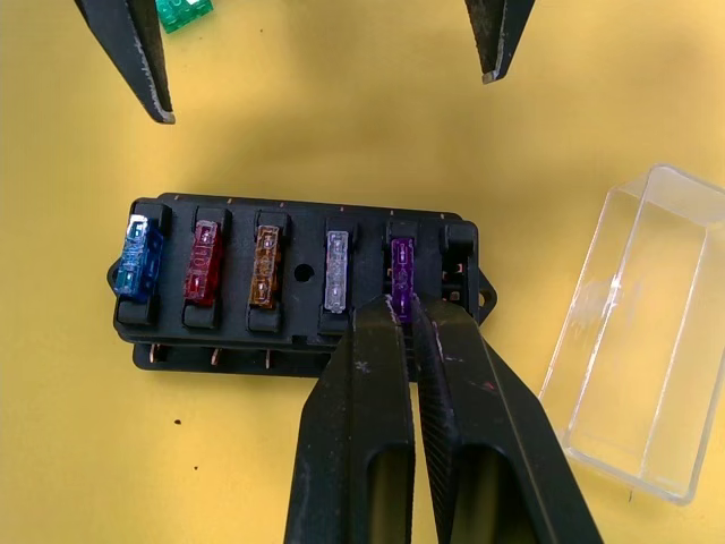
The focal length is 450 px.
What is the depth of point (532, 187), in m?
0.14
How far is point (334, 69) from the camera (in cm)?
14.6
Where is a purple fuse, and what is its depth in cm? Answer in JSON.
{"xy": [401, 246], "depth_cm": 11.0}
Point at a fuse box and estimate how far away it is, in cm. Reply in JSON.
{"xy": [263, 280], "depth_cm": 10.4}
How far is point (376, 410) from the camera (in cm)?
6.1
